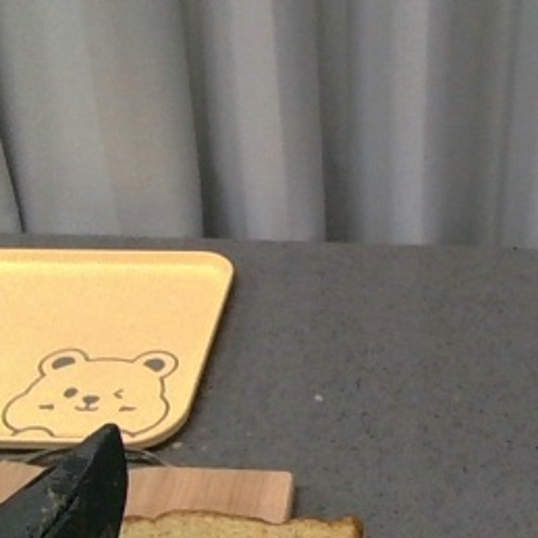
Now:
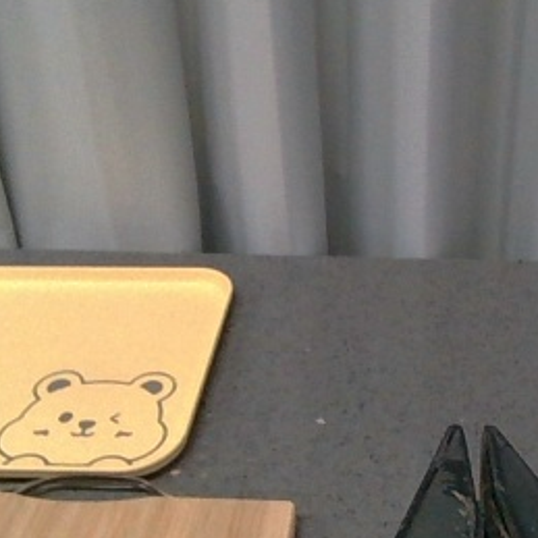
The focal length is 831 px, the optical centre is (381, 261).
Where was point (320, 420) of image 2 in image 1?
[318, 397]
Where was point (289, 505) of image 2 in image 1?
[288, 476]
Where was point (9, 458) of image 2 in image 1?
[15, 430]
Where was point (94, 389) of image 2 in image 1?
[98, 366]
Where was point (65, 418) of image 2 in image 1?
[69, 393]
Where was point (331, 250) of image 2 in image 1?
[329, 236]
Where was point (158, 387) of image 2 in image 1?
[161, 365]
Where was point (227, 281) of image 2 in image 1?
[228, 265]
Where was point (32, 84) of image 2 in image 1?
[38, 70]
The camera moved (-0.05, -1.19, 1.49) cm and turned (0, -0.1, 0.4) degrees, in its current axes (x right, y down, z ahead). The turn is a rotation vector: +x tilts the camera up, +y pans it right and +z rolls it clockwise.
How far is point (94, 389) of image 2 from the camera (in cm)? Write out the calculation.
Match in image 1: (98, 366)
Lens distortion: small
With the camera's turn undone = (98, 366) rotated by (0, 0.1, -0.4) degrees = (100, 368)
Disparity in y = 368 - 389 = -21 px
Pixels from centre = 368 - 261 = 107 px
Depth = (focal length · move down - pixels from centre · move ahead) / disparity = (831 · (-1.19) - 107 · 1.49) / (-21) = (-988.89 - 159.43) / (-21) = -1148.32 / (-21) = 54.7 cm
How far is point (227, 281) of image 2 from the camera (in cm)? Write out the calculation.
Match in image 1: (228, 265)
Lens distortion: small
With the camera's turn undone = (228, 265) rotated by (0, 0.1, -0.4) degrees = (230, 266)
Disparity in y = 266 - 281 = -15 px
Pixels from centre = 266 - 261 = 5 px
Depth = (focal length · move down - pixels from centre · move ahead) / disparity = (831 · (-1.19) - 5 · 1.49) / (-15) = (-988.89 - 7.45) / (-15) = -996.34 / (-15) = 66.4 cm
